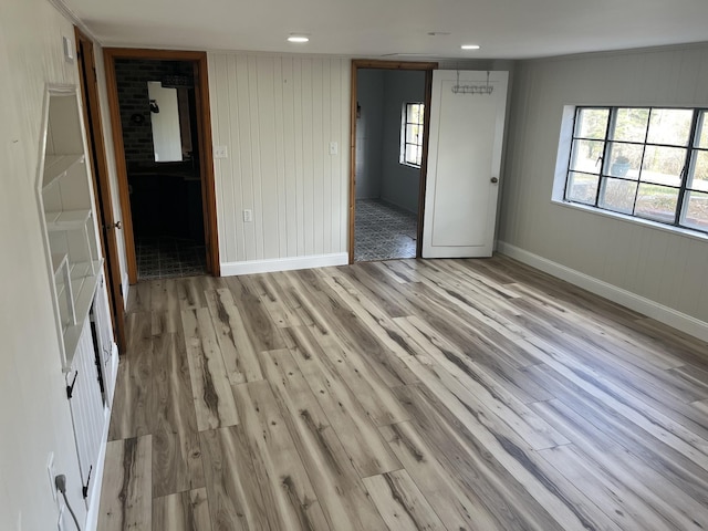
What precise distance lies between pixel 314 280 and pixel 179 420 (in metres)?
2.56

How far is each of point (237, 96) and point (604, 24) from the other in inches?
128

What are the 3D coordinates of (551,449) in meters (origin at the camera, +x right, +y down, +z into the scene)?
(1.04, 0.97, 2.76)

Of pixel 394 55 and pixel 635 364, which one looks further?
pixel 394 55

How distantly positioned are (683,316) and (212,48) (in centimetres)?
453

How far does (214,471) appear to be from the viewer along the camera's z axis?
2551mm

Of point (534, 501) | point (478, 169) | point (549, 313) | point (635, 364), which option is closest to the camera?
point (534, 501)

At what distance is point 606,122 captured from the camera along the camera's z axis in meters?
4.89

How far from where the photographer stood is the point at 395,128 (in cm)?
887

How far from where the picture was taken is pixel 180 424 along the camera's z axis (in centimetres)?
292

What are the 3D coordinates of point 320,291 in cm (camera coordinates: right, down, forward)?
(-32, 25, 502)

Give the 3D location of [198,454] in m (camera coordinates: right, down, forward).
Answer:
(-0.79, 0.96, 2.67)

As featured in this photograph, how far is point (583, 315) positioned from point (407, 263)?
6.65ft

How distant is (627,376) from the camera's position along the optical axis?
3.52m

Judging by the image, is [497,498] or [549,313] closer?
[497,498]

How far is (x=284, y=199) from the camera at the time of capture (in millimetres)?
5449

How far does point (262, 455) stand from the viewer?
268 cm

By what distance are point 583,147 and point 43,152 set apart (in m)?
4.83

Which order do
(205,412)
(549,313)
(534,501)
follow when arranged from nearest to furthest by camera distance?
(534,501) → (205,412) → (549,313)

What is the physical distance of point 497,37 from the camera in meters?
3.57

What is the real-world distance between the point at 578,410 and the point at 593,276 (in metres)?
2.31

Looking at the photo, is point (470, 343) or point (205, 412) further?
point (470, 343)

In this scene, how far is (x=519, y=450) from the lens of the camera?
275cm
